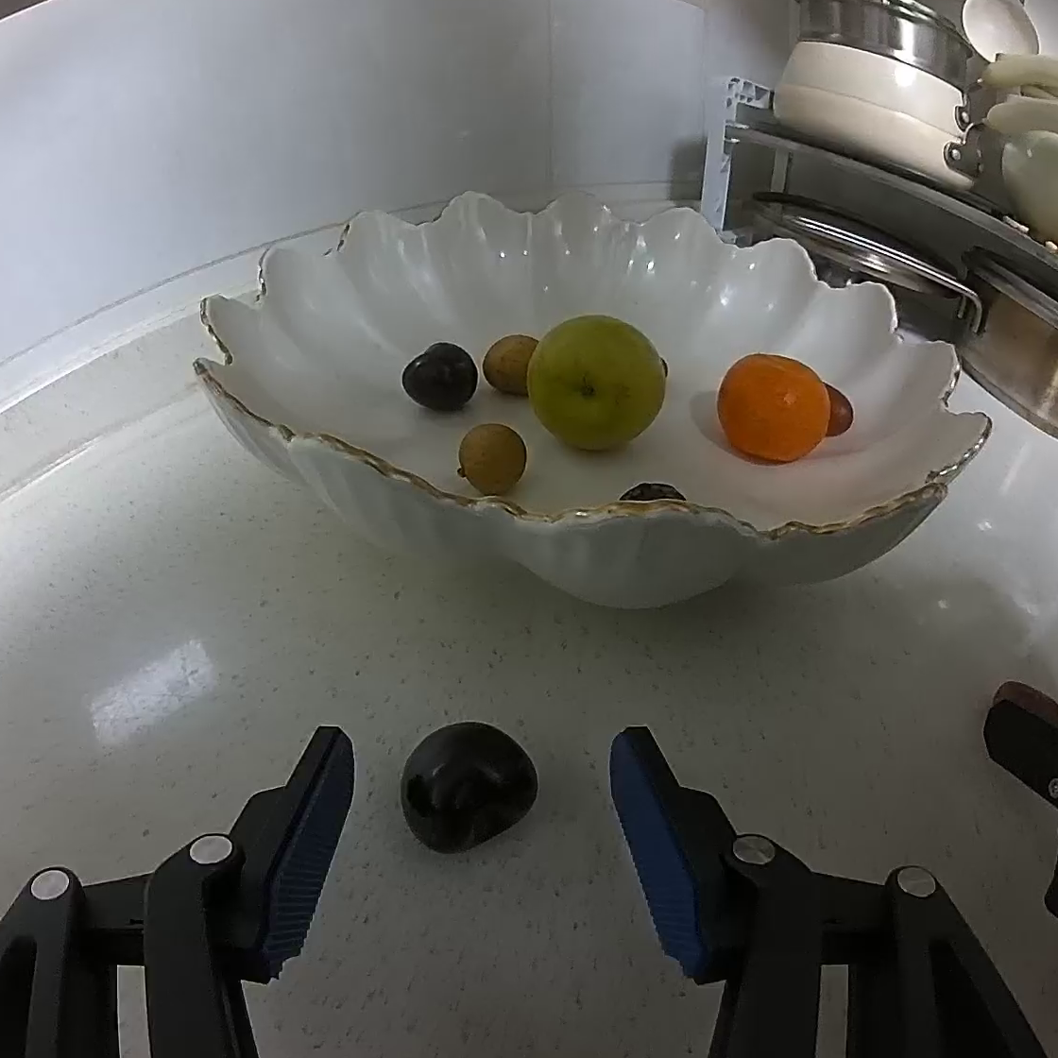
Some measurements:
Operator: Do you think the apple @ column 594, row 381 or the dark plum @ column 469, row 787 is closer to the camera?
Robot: the dark plum
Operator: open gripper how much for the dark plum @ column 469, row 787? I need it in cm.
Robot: 2.9cm
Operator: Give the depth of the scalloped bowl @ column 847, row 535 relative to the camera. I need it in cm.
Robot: 10.3cm
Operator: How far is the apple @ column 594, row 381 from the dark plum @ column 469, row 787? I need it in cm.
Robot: 13.1cm
